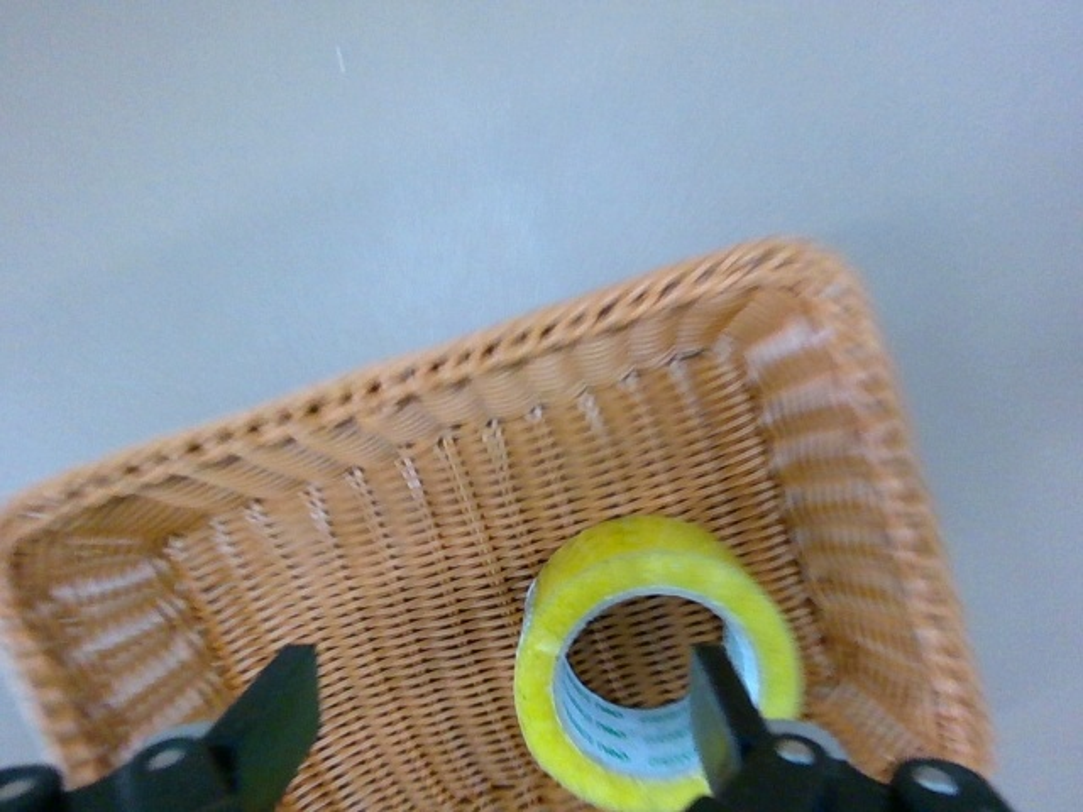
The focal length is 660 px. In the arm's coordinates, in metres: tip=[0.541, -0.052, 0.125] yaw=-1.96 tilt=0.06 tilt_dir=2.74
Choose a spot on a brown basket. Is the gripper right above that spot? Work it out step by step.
Brown basket: pixel (374, 516)
Going straight down, the gripper lands at: (524, 507)
Error right in the picture ≈ -0.068 m
Error up in the picture ≈ -0.003 m
Picture right, in the arm's axes = (cos(yaw), sin(yaw)) = (cos(-1.96), sin(-1.96)) = (-0.379, -0.925)
Picture up, in the arm's axes = (-sin(yaw), cos(yaw)) = (0.925, -0.379)
Move = error right × picture right + error up × picture up = -0.068 × (-0.379, -0.925) + (-0.003) × (0.925, -0.379) = (0.023, 0.064) m
New position = tip + move = (0.541, -0.052) + (0.023, 0.064) = (0.564, 0.012) m
Length of the move = √(0.023² + 0.064²) = 0.068 m
Lined up (within 0.02 m)? 0.068 ≥ 0.02, so no
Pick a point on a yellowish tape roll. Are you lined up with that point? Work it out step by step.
Yellowish tape roll: pixel (626, 760)
Going straight down, the gripper lands at: (524, 507)
Error right in the picture ≈ 0.041 m
Error up in the picture ≈ -0.095 m
Picture right, in the arm's axes = (cos(yaw), sin(yaw)) = (cos(-1.96), sin(-1.96)) = (-0.379, -0.925)
Picture up, in the arm's axes = (-sin(yaw), cos(yaw)) = (0.925, -0.379)
Move = error right × picture right + error up × picture up = 0.041 × (-0.379, -0.925) + (-0.095) × (0.925, -0.379) = (-0.103, -0.002) m
New position = tip + move = (0.541, -0.052) + (-0.103, -0.002) = (0.438, -0.054) m
Length of the move = √((-0.103)² + (-0.002)²) = 0.103 m
Lined up (within 0.02 m)? 0.103 ≥ 0.02, so no
